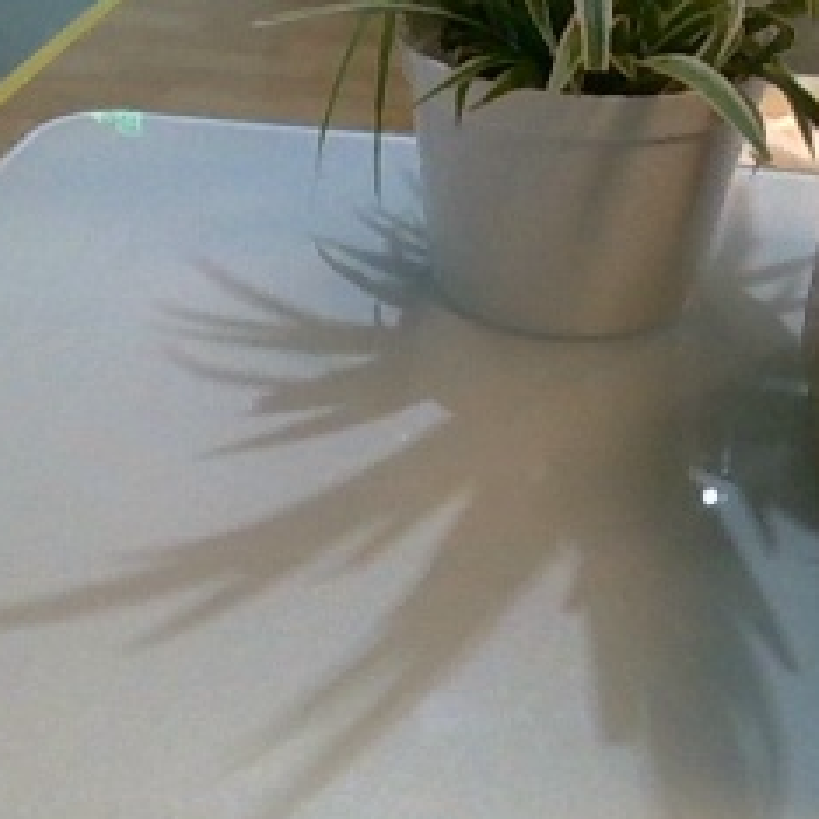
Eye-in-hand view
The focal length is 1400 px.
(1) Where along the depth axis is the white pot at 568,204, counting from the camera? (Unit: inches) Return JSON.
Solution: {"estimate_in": 24.9}
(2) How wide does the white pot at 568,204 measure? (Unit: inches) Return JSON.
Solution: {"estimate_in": 5.4}
